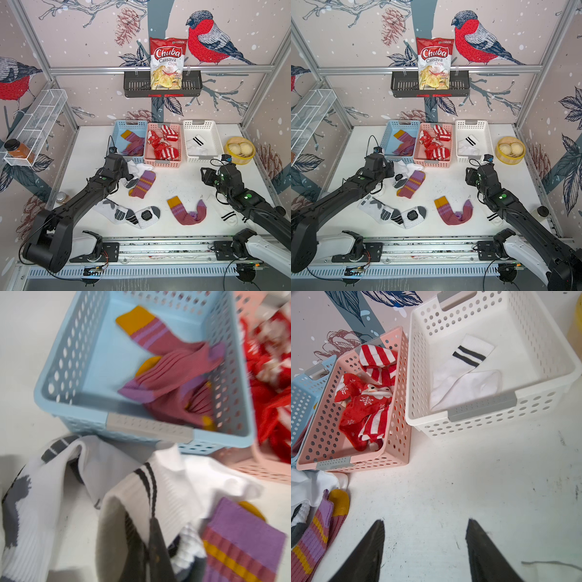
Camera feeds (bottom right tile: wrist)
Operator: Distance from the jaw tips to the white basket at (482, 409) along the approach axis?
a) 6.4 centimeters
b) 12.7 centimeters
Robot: b) 12.7 centimeters
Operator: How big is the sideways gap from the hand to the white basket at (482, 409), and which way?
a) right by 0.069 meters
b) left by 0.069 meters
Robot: a) right by 0.069 meters
